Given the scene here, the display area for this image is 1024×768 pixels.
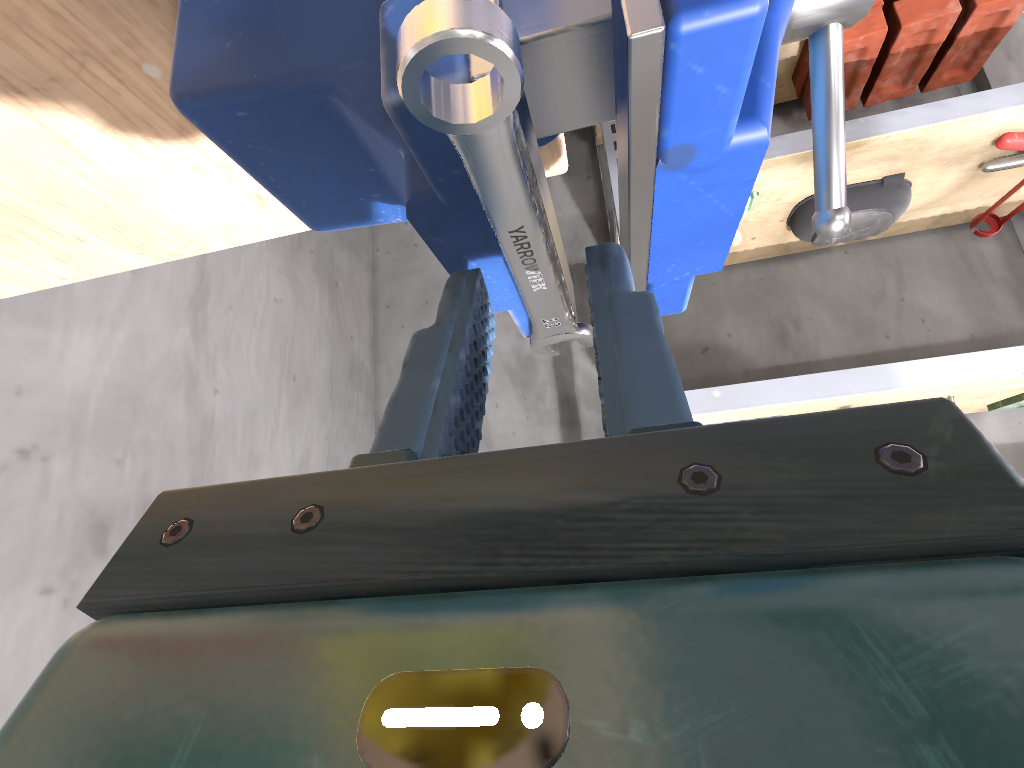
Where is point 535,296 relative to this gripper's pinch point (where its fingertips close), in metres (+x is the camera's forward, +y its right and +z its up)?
(0.026, 0.000, 0.002)

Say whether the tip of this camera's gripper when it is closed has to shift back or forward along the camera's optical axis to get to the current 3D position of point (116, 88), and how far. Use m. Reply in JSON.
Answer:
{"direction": "forward", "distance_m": 0.081}

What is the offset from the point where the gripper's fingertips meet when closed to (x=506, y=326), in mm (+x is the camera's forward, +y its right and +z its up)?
(1190, -22, 123)

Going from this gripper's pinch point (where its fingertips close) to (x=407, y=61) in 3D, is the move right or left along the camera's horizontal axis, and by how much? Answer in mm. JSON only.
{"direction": "left", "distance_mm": 24}

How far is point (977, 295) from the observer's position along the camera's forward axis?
1109 mm

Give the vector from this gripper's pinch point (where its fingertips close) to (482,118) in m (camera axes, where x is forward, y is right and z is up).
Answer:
(-0.057, -0.013, 0.020)

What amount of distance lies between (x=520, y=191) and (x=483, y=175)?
1.1 centimetres

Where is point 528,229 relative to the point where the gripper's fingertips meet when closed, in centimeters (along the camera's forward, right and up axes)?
(-1.5, -0.3, 1.2)

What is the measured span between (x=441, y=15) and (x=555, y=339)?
0.150 m

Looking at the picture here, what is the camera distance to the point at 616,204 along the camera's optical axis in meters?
0.910

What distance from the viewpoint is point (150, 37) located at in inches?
8.25

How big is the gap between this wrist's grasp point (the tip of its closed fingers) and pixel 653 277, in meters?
0.055

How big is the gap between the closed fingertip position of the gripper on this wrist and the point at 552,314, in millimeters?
44

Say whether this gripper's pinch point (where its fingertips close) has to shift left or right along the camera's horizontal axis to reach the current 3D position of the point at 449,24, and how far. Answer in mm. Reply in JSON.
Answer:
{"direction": "left", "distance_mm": 17}

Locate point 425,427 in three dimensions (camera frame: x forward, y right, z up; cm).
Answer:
(9.6, -1.6, -0.8)

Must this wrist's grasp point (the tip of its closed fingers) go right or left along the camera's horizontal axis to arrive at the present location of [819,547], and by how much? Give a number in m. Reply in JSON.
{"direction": "right", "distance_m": 0.022}

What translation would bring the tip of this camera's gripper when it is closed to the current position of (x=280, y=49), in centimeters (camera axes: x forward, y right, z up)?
(0.5, -7.8, 7.3)

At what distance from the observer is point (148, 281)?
0.733 metres

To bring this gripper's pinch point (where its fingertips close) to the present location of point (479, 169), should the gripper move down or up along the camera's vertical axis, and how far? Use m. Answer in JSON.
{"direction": "up", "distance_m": 0.018}
